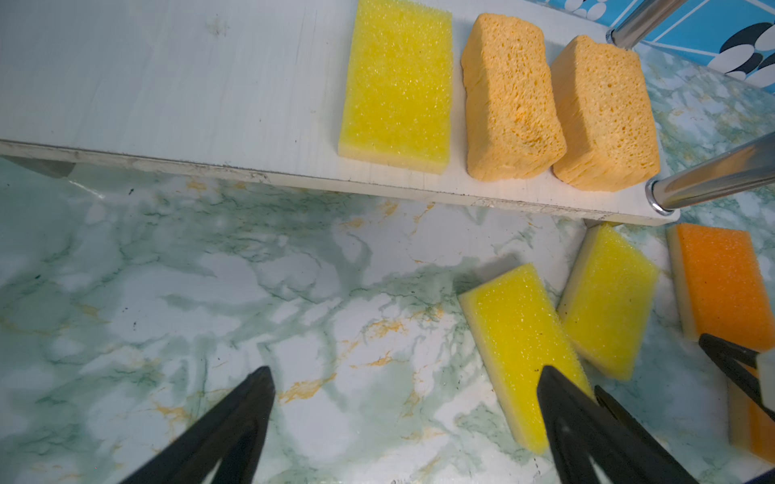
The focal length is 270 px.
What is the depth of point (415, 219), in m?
0.244
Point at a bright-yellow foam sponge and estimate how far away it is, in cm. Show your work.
Pixel: (396, 126)
Edges: (347, 77), (451, 90)
Size in the image = √((451 - 347)² + (90 - 77)²) = 105 px
True size ≈ 6.7 cm
Depth = focal length × true size / size in the image = 270 × 6.7 / 105 = 17.2 cm
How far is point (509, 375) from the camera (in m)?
0.205
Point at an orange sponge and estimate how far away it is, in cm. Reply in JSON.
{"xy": [725, 308], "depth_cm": 26.9}
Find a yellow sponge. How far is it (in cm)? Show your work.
Pixel: (604, 309)
Edges: (589, 360), (625, 240)
Size in the image = √((625 - 589)² + (360 - 240)²) = 125 px
True size ≈ 11.7 cm
Depth = focal length × true size / size in the image = 270 × 11.7 / 125 = 25.3 cm
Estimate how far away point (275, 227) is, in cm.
21.3
